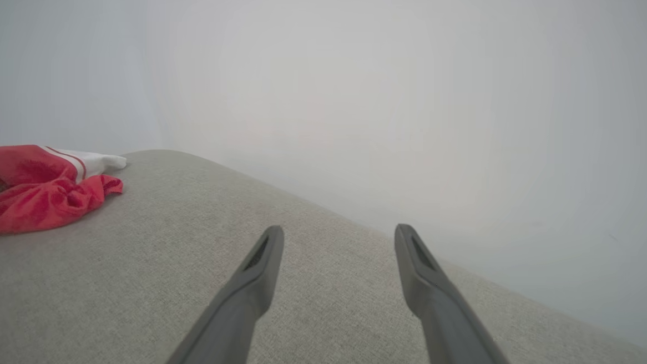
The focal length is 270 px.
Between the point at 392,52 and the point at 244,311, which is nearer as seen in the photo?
the point at 244,311

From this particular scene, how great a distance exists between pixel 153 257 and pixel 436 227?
0.363 m

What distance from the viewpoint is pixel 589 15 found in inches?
9.25

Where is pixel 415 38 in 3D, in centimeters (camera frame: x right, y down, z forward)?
(11.1, -17.3, 32.7)

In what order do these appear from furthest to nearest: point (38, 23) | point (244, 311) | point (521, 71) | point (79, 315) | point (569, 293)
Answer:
point (38, 23) → point (569, 293) → point (521, 71) → point (79, 315) → point (244, 311)

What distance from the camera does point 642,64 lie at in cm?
22.5

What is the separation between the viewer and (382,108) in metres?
0.386

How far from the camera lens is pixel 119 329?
207 mm

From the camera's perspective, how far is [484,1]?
276mm

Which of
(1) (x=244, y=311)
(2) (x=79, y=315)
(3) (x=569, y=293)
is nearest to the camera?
(1) (x=244, y=311)

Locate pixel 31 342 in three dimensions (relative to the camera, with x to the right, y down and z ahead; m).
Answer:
(-0.217, 0.119, 0.198)

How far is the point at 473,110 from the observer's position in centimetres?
32.1

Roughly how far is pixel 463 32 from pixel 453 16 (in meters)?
0.020

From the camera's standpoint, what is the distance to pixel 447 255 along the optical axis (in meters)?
0.413

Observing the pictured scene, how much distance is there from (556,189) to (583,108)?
0.302 ft

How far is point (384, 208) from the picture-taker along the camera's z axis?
0.449m

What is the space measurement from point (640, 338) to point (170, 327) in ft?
1.700

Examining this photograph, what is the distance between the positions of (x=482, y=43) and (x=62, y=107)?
935 mm

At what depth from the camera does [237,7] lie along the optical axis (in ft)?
1.519

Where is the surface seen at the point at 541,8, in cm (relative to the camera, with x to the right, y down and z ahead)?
(21.1, -16.8, 25.3)

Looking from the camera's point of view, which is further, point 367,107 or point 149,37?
point 149,37

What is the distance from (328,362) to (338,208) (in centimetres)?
32.5

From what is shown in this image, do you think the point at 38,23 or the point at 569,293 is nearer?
the point at 569,293
